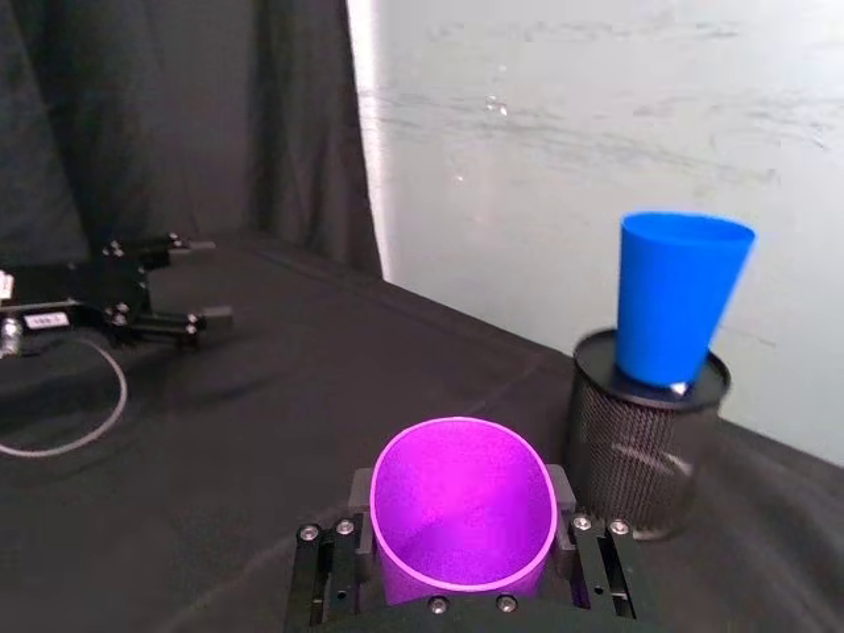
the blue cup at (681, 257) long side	93 millimetres
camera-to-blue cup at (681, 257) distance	239 millimetres
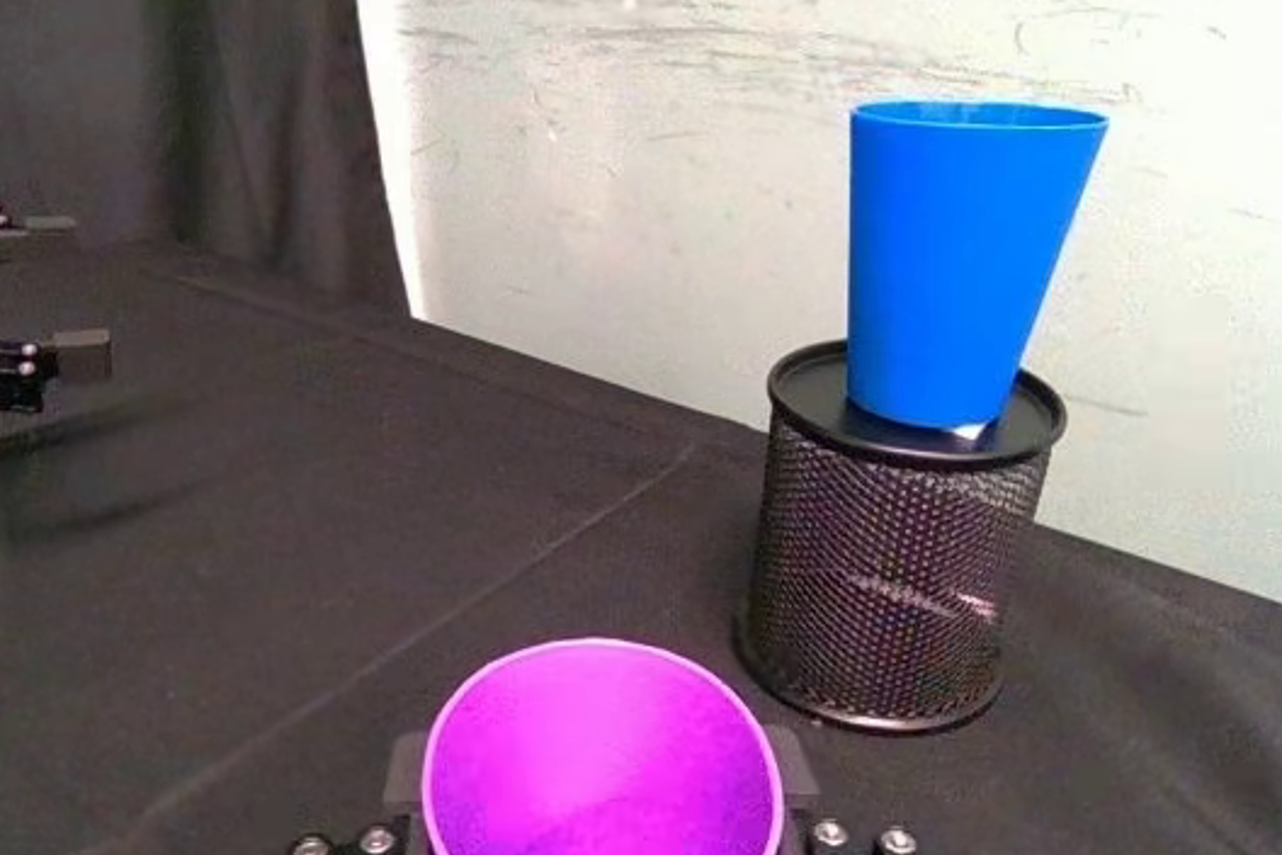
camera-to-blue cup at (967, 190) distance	231 millimetres
